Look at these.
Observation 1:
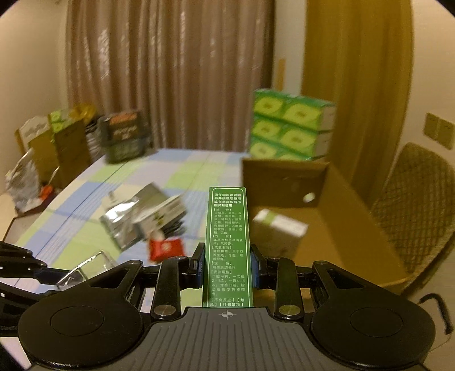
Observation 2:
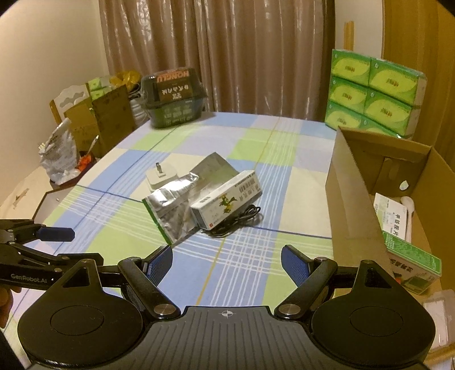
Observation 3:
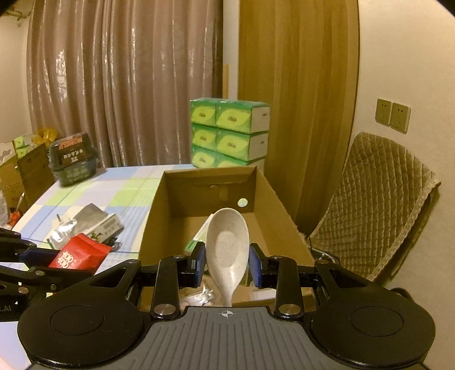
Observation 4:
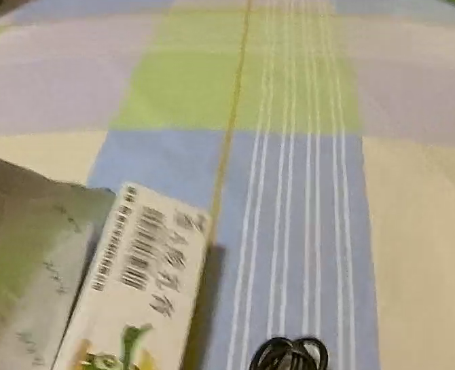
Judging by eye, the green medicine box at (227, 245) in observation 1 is 13.2 cm from the camera.
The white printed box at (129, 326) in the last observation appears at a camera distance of 14.4 cm.
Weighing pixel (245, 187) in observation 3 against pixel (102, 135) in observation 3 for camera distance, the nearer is pixel (245, 187) in observation 3.
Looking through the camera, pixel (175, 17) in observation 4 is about 40.6 cm away.
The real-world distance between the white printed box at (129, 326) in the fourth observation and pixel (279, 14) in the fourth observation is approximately 32.9 cm.
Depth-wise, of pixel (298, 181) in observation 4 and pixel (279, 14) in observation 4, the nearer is pixel (298, 181) in observation 4.
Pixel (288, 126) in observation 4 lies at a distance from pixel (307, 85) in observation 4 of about 4.7 cm.
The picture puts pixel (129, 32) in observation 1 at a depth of 112.8 cm.
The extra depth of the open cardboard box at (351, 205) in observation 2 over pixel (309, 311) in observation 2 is 15.9 cm.
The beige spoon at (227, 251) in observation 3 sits 15.0 cm from the camera.
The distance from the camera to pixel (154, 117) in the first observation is 150.8 cm.
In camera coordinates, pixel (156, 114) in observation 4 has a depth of 30.4 cm.
